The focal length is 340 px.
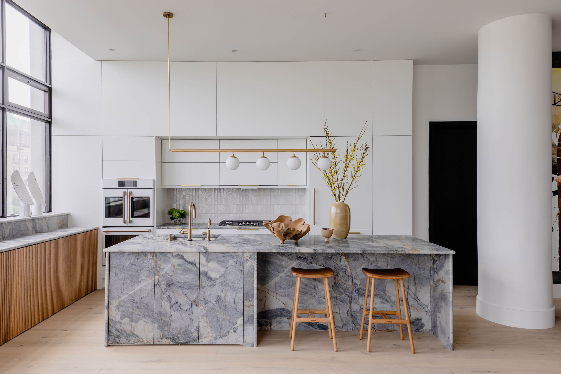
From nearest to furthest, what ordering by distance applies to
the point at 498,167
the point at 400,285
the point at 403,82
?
the point at 400,285
the point at 498,167
the point at 403,82

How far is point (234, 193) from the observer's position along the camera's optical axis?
516 centimetres

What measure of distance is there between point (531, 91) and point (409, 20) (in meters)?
1.37

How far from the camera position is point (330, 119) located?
4535 mm

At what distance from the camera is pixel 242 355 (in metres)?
2.73

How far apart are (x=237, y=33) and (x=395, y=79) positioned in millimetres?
2149

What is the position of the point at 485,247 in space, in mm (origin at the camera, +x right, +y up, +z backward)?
(2144, -633, -3557)

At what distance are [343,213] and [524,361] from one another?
180cm

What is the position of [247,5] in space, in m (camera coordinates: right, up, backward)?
(-0.31, 1.69, -3.16)

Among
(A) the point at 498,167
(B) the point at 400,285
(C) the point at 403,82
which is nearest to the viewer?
(B) the point at 400,285

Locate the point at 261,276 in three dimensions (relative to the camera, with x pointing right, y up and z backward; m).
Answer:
(-0.17, -0.84, -3.17)

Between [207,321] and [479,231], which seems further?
[479,231]

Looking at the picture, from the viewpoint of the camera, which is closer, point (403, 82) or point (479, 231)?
point (479, 231)

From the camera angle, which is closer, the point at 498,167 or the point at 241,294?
the point at 241,294

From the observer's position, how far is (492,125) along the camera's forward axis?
3.49 m

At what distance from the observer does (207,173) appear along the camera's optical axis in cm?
481

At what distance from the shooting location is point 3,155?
3734 millimetres

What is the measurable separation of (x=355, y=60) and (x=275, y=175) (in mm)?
1884

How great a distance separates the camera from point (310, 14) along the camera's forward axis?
3.34 metres

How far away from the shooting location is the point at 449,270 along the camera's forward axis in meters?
2.80

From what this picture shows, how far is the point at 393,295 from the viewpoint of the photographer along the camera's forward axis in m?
3.15

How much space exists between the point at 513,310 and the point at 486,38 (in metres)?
2.80

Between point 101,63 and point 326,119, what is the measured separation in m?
3.09
